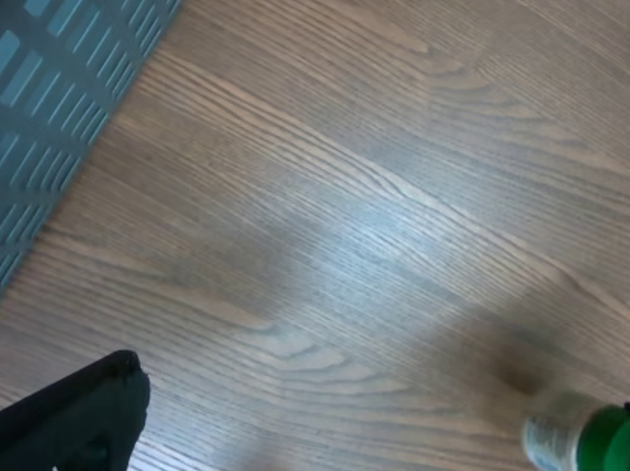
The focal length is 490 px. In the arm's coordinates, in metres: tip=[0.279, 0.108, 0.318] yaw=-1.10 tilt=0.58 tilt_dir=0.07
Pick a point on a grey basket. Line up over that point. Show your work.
Grey basket: at (27, 44)
Going straight down, the gripper lands at: (283, 272)
Offset right in the image: about -0.117 m
Offset up in the image: about 0.105 m
Image right, in the arm's axes = (cos(yaw), sin(yaw)) = (cos(-1.10), sin(-1.10)) = (0.454, -0.891)
Image up, in the arm's axes = (-sin(yaw), cos(yaw)) = (0.891, 0.454)
Move = offset right * image right + offset up * image up = -0.117 * (0.454, -0.891) + 0.105 * (0.891, 0.454) = (0.040, 0.152) m
Goal = tip + move = (0.279, 0.108) + (0.040, 0.152) = (0.319, 0.260) m
Length of the move = sqrt(0.040^2 + 0.152^2) = 0.157 m
Lined up already (within 0.02 m)? 0.157 >= 0.02, so no
